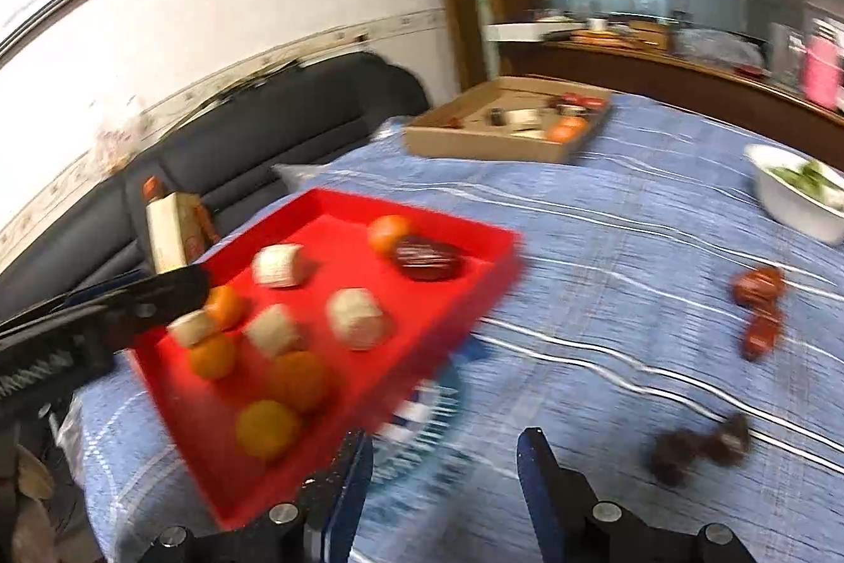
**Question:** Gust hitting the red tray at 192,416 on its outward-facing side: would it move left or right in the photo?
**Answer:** right

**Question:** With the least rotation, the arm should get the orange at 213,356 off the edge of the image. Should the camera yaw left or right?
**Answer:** right

